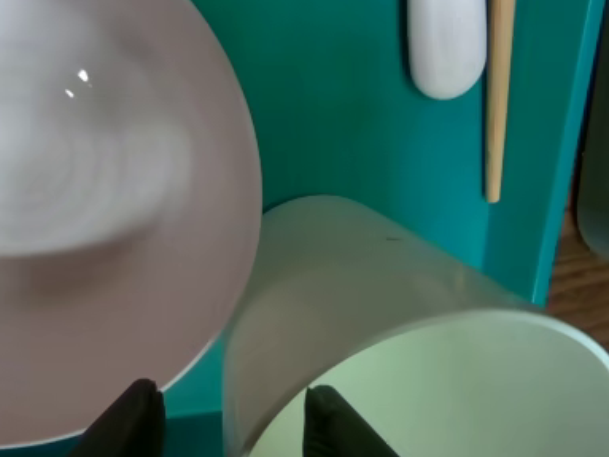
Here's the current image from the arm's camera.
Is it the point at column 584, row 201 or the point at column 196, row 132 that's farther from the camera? the point at column 584, row 201
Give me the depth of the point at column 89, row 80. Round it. 13 centimetres
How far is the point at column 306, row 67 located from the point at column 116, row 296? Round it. 8 centimetres
